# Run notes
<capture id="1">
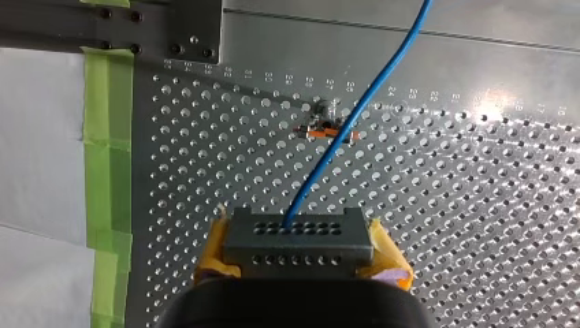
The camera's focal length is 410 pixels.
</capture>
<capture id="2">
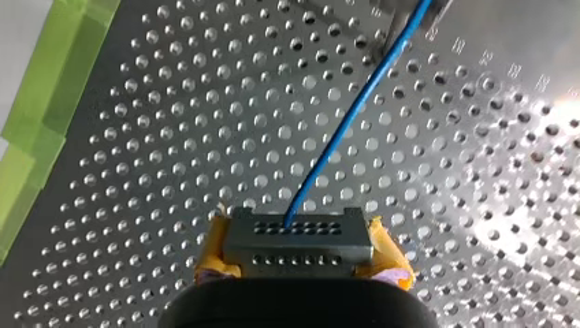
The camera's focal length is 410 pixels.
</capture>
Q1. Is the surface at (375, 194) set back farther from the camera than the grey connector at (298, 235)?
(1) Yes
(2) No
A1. 1

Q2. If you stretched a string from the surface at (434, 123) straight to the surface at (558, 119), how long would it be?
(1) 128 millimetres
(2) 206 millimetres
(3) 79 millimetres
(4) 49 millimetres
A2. 3

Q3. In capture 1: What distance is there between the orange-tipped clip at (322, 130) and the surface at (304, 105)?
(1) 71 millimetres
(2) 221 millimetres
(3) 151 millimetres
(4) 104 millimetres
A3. 3

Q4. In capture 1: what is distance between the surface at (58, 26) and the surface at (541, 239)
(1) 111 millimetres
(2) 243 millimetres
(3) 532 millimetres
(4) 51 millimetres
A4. 3

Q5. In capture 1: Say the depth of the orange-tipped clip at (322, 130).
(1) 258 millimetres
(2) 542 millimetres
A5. 1

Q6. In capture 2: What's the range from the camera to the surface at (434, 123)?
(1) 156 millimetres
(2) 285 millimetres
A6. 2

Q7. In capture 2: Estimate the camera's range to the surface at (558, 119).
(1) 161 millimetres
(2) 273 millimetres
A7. 2

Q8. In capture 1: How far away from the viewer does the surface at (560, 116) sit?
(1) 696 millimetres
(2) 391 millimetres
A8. 2

